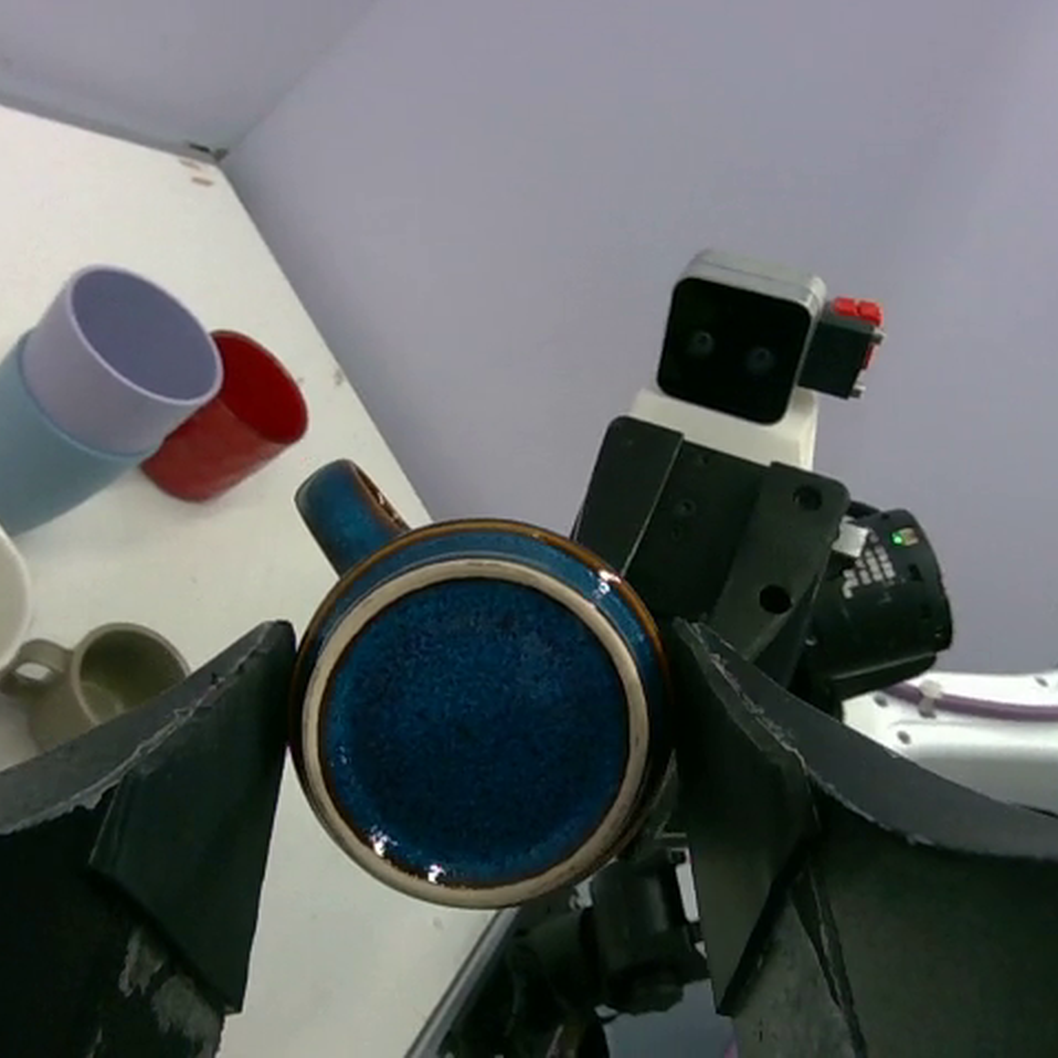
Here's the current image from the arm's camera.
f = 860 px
Operator: If the image were flipped so that up becomes down, which side of the blue cup at pixel 480,747 would the small olive-brown mug at pixel 122,665 be on, right or left?
Robot: left
Operator: If a visual-servo error is the small olive-brown mug at pixel 122,665's pixel position minus the blue cup at pixel 480,747's, does the x part of that error point left or right?
Robot: left
Operator: In a camera frame with z pointing forward, is the z-offset from the blue cup at pixel 480,747 to the small olive-brown mug at pixel 122,665 positive or negative?
Robot: positive
